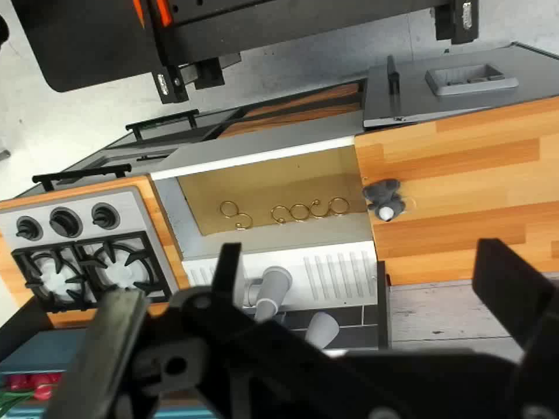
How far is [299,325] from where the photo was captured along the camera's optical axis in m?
0.682

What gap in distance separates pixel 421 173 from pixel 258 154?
239 mm

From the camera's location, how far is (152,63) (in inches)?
17.64

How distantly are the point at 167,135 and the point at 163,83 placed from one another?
27.06 inches

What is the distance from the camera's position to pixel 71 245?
2.555ft

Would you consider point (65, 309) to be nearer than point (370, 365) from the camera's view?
No

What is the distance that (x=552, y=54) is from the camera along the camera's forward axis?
76.4 centimetres

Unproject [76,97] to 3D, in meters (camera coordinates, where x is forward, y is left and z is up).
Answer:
(1.333, 0.623, 0.345)

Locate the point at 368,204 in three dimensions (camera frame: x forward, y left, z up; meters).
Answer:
(0.585, -0.123, 0.007)

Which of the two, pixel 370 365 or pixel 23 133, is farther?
pixel 23 133

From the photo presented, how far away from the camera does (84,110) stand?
52.95 inches

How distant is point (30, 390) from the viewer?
70.9 cm

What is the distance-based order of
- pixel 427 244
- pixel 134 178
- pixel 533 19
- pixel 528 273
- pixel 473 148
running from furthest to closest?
1. pixel 533 19
2. pixel 134 178
3. pixel 427 244
4. pixel 473 148
5. pixel 528 273

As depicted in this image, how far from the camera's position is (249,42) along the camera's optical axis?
454mm

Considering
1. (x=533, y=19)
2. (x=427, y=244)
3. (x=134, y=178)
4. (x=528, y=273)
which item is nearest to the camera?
(x=528, y=273)

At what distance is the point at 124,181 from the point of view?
715 mm

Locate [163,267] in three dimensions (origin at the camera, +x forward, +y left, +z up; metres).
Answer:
(0.762, 0.205, -0.103)

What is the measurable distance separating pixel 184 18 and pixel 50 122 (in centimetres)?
113.9

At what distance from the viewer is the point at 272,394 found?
85 mm

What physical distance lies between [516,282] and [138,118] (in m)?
1.320

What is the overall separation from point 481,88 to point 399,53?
49.2 cm

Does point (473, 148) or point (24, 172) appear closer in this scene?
point (473, 148)

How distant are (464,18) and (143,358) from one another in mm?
488
